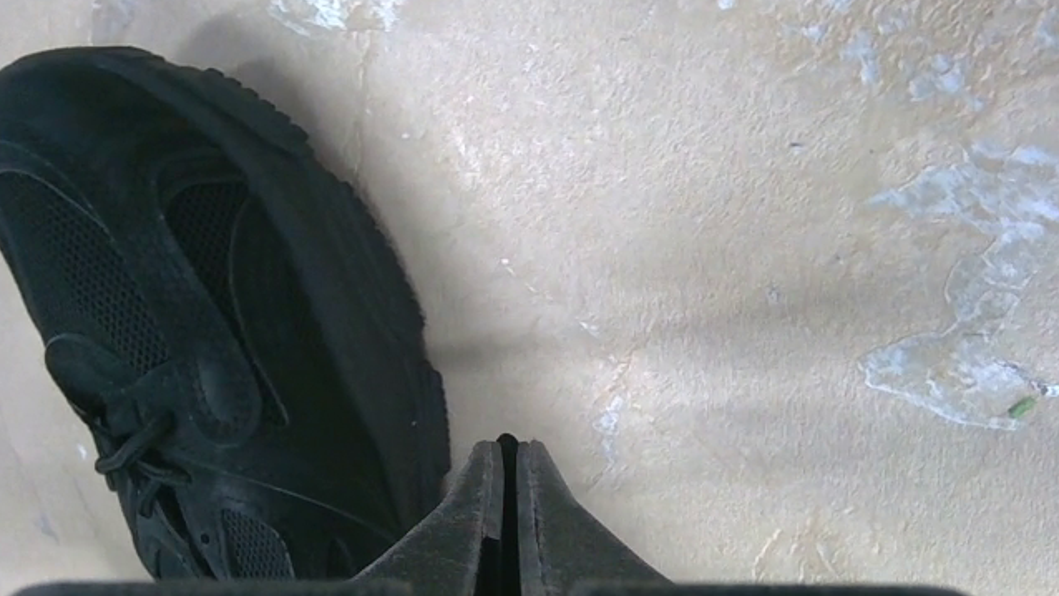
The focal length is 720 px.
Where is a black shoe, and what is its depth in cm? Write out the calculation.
Position in the image: (214, 288)
Endpoints: (56, 380), (374, 226)
Size in the image = sqrt((374 - 56)**2 + (380 - 226)**2) = 353 px
Physical size ~ 8.7 cm
Depth = focal length * physical size / size in the image = 720 * 8.7 / 353 = 17.7 cm
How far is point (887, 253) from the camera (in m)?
0.147
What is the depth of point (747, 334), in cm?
16.8
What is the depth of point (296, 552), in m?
0.165
